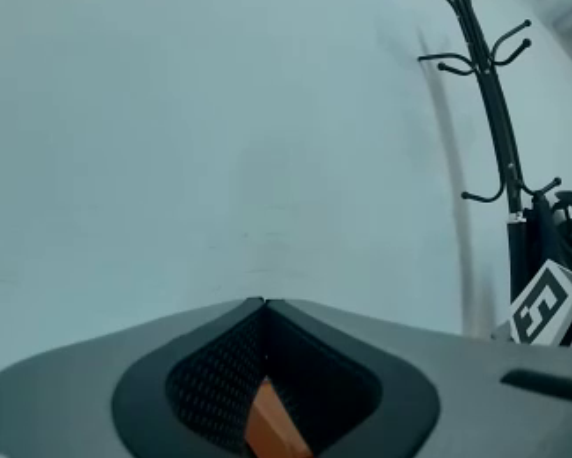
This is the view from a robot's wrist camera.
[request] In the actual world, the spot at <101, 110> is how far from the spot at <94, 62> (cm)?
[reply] 16.2 centimeters.
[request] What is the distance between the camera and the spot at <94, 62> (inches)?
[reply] 20.7 inches.
